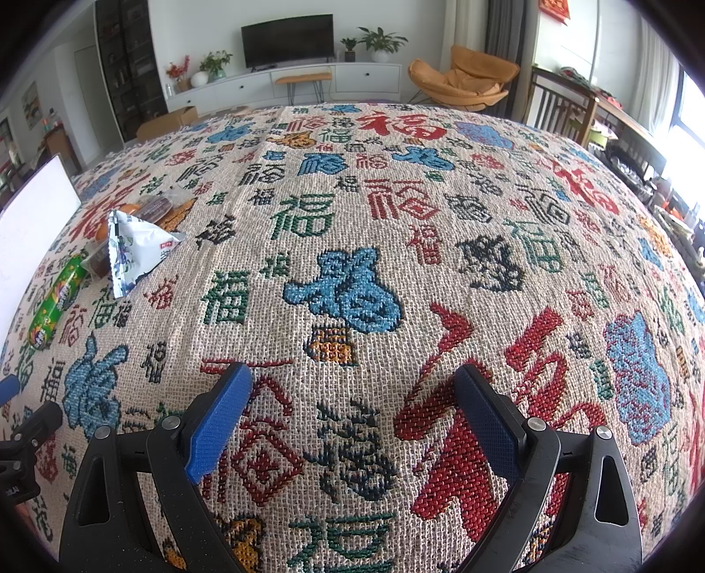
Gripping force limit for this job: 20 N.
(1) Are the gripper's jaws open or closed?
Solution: The gripper is open, with a wide gap between its jaws.
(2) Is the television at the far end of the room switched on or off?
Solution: The television appears to be off, with a dark screen.
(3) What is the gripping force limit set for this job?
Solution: 20 N
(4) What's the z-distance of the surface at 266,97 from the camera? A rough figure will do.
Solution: approx. 1992 mm
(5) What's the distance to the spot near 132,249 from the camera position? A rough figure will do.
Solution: approx. 136 mm
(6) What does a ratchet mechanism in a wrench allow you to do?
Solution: It lets you keep turning a fastener in one direction by swinging the handle back and forth without lifting the wrench off.
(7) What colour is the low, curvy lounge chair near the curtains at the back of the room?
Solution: Tan orange
